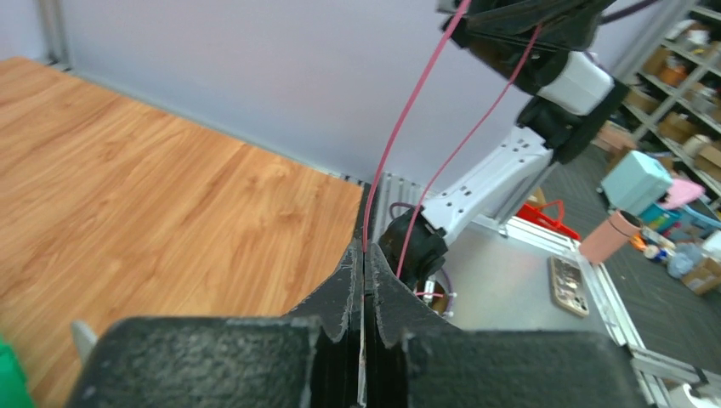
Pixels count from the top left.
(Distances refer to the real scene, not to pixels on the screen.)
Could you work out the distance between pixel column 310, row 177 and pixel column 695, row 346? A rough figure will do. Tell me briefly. approx 2.8 m
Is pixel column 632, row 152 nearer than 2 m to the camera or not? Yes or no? no
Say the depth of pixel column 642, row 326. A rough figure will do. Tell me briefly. Around 2.2 m.
